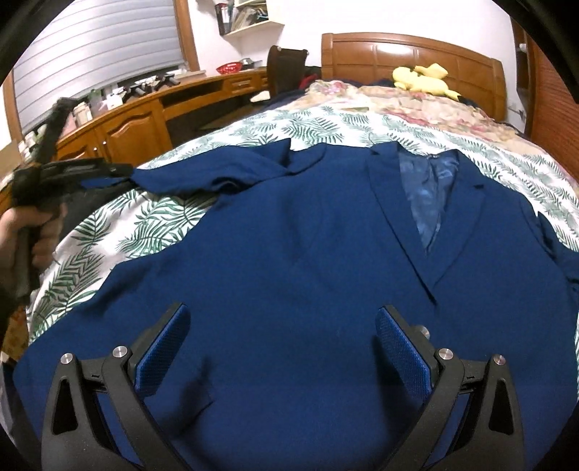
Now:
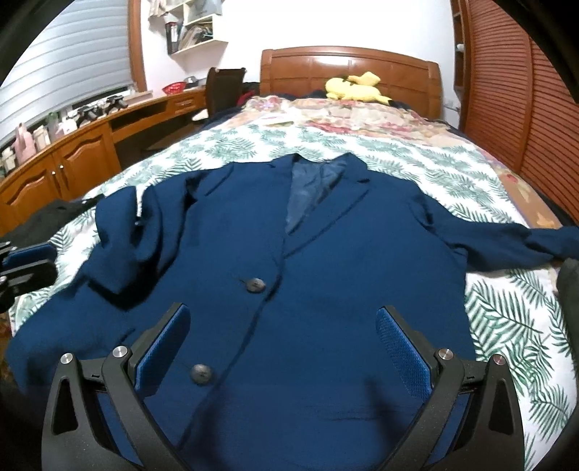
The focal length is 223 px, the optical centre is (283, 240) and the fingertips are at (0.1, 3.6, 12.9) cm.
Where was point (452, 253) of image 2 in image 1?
[571, 289]
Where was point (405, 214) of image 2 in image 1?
[530, 236]
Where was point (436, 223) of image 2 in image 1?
[557, 253]
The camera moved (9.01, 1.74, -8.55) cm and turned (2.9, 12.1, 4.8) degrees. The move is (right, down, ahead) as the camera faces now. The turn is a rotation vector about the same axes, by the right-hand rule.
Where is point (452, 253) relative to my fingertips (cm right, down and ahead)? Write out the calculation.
In image 1: (571, 289)
Lens distortion: too large to triangulate
Depth ≈ 21.6 cm
Right of the camera ≈ 20.8 cm
Down from the camera ≈ 1.5 cm
Offset = (right, down, depth) - fingertips = (20.8, 1.5, 21.6) - (0.1, 3.6, 12.9) = (20.7, -2.1, 8.7) cm
Is that point where the fingertips would close? no
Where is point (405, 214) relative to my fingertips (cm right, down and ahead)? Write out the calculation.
In image 1: (530, 236)
Lens distortion: too large to triangulate
Depth ≈ 29.3 cm
Right of the camera ≈ 18.1 cm
Down from the camera ≈ -3.9 cm
Offset = (right, down, depth) - fingertips = (18.1, -3.9, 29.3) - (0.1, 3.6, 12.9) = (18.0, -7.5, 16.4) cm
Is that point where the fingertips would close? no
